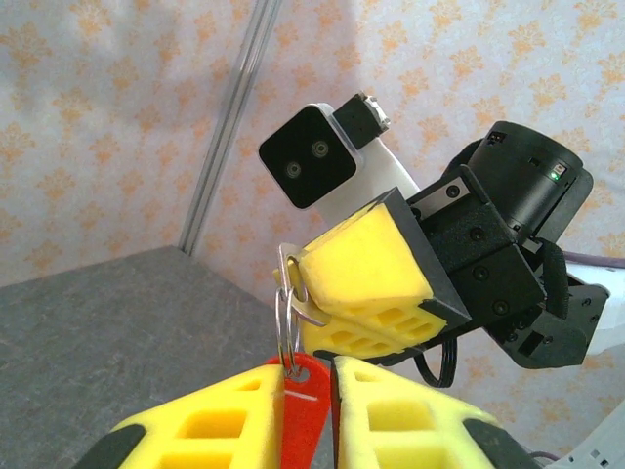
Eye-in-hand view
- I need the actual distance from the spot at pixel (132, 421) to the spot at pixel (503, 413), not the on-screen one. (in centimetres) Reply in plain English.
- The spot at pixel (132, 421) and the spot at pixel (503, 413) are 84.2 cm apart.
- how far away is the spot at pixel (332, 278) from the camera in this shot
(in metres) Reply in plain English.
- In this image, the depth of the spot at pixel (332, 278) is roughly 0.109 m.
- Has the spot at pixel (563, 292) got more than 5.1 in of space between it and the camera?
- Yes.
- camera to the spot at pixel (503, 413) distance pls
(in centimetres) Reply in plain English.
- Seen from the camera, the spot at pixel (503, 413) lies at a depth of 73.3 cm.
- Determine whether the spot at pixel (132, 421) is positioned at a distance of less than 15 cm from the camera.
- Yes.
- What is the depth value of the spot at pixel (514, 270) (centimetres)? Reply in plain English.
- The distance between the lens and the spot at pixel (514, 270) is 15.0 cm.
